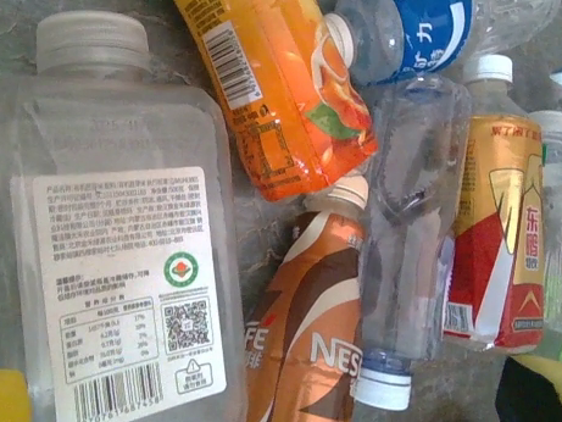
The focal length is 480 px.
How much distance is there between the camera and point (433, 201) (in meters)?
0.26

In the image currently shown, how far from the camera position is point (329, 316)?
0.22m

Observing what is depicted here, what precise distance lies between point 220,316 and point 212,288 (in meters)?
0.01

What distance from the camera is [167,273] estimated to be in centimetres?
16.7

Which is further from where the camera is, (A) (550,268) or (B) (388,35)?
(A) (550,268)

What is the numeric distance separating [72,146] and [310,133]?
94mm

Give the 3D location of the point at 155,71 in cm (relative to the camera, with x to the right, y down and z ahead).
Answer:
(-5.8, -6.5, 21.8)

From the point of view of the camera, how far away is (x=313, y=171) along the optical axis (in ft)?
0.67

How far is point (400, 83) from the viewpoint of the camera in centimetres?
26.9

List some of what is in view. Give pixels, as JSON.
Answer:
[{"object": "flat clear bottle", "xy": [120, 276]}]

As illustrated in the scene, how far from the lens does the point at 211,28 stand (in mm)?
194

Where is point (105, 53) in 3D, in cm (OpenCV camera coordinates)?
(-6.1, -5.5, 16.1)

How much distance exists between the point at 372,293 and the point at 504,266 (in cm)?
8.1

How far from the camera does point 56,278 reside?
0.473ft

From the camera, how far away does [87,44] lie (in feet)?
0.52

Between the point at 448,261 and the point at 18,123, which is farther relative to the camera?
the point at 448,261

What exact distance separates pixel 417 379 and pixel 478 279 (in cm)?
9.2

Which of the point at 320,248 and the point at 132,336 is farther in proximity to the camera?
the point at 320,248
